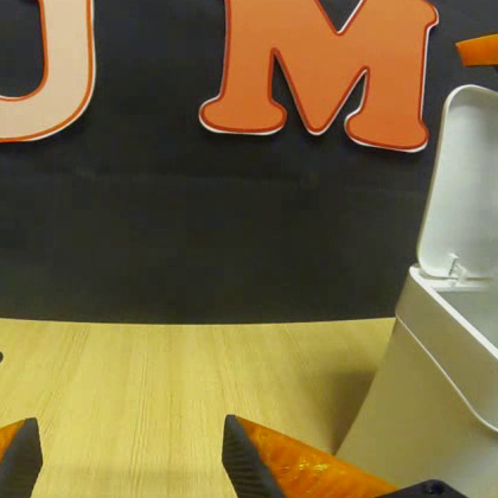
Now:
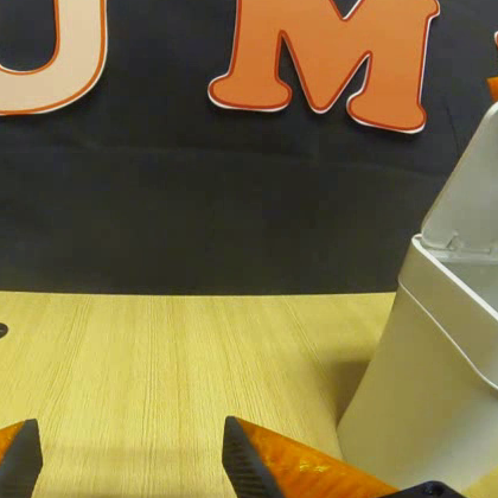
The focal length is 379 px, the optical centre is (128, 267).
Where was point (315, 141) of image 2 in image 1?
[313, 164]
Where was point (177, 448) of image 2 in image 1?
[170, 471]
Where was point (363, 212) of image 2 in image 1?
[364, 235]
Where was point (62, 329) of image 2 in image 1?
[56, 357]
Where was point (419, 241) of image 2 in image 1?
[417, 270]
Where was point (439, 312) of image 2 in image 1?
[436, 348]
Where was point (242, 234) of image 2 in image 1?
[239, 260]
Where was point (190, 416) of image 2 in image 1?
[182, 445]
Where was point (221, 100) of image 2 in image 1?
[213, 124]
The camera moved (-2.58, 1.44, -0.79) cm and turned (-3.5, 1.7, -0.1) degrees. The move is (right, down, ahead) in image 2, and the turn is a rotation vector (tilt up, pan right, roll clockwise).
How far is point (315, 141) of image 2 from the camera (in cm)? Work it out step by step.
Match in image 1: (313, 164)
Lens distortion: too large to triangulate
Depth by eye ≈ 48.5 cm
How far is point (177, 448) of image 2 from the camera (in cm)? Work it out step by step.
Match in image 1: (170, 471)
Lens distortion: too large to triangulate
Depth by eye ≈ 38.4 cm
